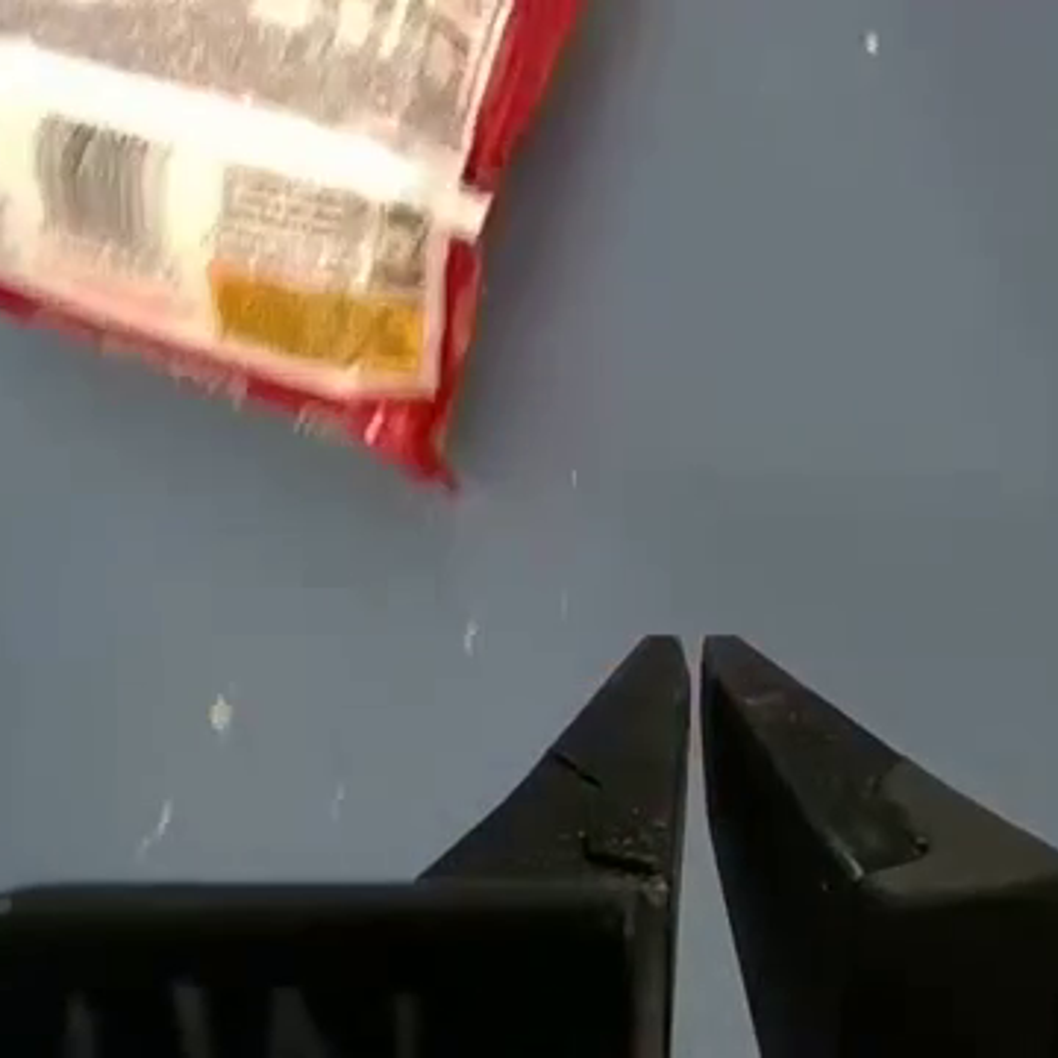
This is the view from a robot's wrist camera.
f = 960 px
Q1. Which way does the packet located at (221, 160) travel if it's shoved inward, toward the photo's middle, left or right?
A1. right

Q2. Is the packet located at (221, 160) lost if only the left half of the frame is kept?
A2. no

